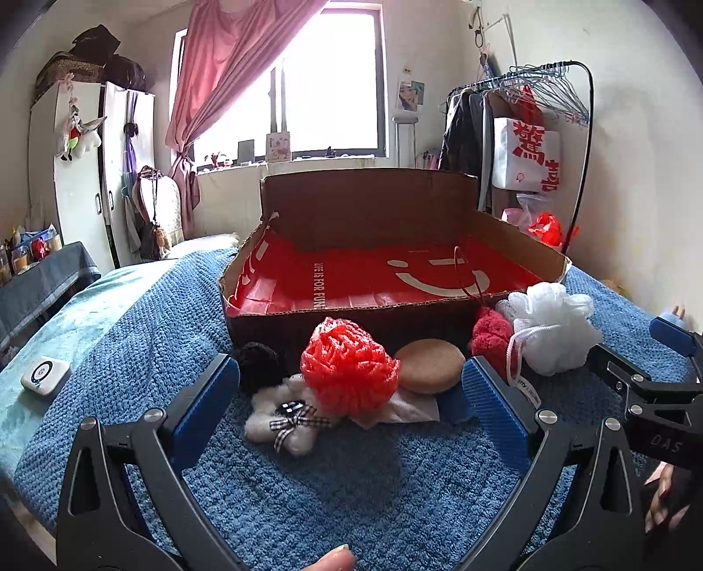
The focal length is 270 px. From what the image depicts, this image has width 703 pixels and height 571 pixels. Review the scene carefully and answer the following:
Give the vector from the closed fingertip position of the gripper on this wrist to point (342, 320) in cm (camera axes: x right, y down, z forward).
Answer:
(-0.4, -0.6, 6.3)

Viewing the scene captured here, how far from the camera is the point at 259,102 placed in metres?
1.674

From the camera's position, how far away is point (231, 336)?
22.0cm

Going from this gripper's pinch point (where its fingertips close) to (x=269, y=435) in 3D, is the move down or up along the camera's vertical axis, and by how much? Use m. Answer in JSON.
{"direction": "down", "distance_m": 0.058}

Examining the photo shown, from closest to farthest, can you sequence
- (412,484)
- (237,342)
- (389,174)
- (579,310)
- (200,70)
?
1. (412,484)
2. (579,310)
3. (237,342)
4. (389,174)
5. (200,70)

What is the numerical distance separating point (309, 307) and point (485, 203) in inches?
45.24

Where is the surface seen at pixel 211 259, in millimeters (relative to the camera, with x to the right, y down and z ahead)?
(-247, -38, 442)

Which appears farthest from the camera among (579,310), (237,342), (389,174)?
(389,174)

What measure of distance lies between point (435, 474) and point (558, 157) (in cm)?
136.9

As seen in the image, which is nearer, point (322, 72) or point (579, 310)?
point (579, 310)

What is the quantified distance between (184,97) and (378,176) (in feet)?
6.865

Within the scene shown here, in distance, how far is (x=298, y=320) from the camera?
21.3 centimetres

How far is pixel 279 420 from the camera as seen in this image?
0.148 m

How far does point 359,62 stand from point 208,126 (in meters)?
1.268

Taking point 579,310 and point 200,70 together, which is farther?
point 200,70

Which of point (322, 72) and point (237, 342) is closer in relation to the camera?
point (237, 342)

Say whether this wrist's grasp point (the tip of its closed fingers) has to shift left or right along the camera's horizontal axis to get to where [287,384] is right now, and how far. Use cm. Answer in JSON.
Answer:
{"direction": "left", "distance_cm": 4.2}

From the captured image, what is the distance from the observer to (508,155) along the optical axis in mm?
910

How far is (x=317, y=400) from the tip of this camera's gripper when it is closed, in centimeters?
4.6

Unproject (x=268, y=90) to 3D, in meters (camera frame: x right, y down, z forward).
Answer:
(-0.614, -1.457, 1.640)

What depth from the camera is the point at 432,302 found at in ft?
0.705

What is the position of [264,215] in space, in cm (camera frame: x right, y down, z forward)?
(-13.1, -10.1, 39.8)

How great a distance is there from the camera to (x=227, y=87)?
1474 millimetres

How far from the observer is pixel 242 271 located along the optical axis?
0.886 feet

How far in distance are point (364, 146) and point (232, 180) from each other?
102.5 cm

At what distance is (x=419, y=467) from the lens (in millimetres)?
125

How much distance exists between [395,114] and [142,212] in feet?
6.083
